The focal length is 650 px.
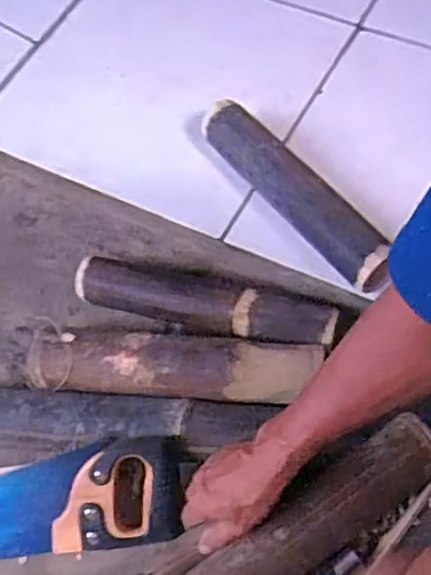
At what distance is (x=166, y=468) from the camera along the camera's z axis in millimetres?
648

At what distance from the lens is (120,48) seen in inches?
38.90

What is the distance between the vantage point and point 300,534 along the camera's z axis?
0.579m

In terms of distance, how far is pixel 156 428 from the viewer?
2.164 feet

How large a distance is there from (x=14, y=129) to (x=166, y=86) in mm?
216

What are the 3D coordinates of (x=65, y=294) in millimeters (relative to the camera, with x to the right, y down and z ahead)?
(-186, 14, 839)

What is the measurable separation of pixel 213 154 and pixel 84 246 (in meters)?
0.198

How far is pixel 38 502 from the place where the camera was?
0.653 m

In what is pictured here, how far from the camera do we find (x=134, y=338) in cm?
71.5

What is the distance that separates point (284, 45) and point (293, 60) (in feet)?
0.087

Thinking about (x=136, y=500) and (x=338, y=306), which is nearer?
(x=136, y=500)

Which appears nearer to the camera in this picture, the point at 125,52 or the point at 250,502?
the point at 250,502

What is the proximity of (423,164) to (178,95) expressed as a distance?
35.5 centimetres

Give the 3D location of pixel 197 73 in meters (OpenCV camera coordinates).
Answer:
(-0.023, -0.292, 0.990)

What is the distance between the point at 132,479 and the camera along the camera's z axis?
646 millimetres

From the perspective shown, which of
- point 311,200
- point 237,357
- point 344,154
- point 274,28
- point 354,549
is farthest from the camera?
point 274,28

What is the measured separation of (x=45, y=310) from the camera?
83.3 centimetres

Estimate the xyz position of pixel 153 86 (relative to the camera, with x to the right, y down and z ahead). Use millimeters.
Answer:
(-83, -270, 977)

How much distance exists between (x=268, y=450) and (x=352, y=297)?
0.845 ft

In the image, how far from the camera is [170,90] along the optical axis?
977 mm

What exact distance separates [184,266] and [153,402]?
7.84 inches

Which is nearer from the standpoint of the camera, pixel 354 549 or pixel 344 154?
pixel 354 549

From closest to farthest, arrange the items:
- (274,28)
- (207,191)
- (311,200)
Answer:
(311,200)
(207,191)
(274,28)
